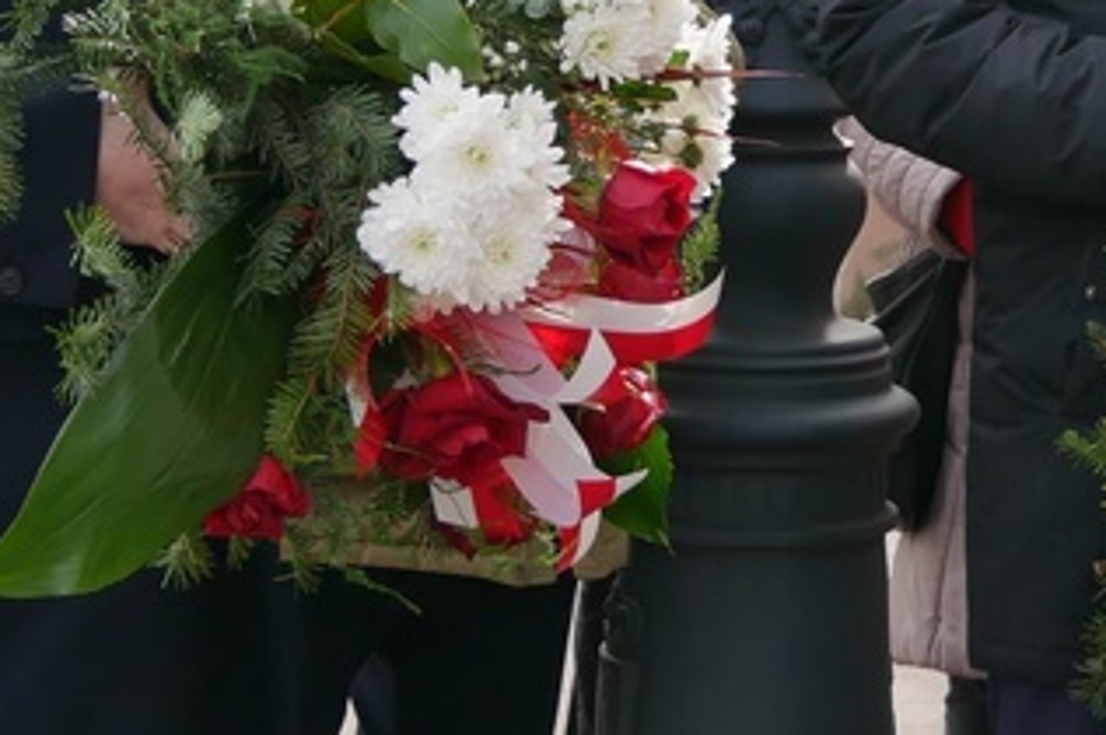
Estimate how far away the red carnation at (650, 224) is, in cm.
291.6
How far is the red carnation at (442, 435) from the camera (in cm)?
273.2
